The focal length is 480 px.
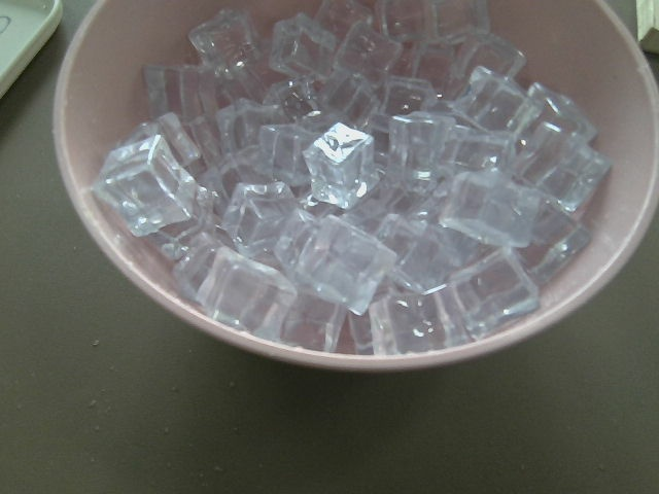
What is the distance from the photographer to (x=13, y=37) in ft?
0.958

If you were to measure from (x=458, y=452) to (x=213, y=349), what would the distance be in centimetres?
11.5

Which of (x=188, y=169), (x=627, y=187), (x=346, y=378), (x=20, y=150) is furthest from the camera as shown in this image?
(x=20, y=150)

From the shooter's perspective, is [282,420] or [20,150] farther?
[20,150]

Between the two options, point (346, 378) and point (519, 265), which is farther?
point (346, 378)

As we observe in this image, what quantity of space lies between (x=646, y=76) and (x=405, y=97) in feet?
0.314

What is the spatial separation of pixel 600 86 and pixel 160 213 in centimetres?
17.5

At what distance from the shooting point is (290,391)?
210mm

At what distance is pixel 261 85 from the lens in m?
0.219

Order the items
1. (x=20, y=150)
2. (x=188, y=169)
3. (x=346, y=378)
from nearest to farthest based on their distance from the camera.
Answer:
1. (x=188, y=169)
2. (x=346, y=378)
3. (x=20, y=150)

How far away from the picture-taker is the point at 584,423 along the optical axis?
0.684 feet

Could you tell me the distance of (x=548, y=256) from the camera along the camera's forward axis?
0.560ft

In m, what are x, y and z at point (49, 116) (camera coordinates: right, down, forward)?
(-0.158, -0.075, 0.270)

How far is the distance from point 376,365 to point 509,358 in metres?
0.125

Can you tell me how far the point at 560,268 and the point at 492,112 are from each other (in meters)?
0.068

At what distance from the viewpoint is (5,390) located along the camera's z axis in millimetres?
207

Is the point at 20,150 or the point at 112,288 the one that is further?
the point at 20,150

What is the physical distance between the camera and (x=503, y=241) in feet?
0.540

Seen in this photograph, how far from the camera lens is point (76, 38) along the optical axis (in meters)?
0.163

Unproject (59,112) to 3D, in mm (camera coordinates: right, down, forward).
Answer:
(-85, -43, 150)

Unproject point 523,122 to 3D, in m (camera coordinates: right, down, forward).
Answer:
(0.076, -0.050, 0.189)

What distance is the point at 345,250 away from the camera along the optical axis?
164 mm

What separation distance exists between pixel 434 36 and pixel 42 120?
8.51 inches
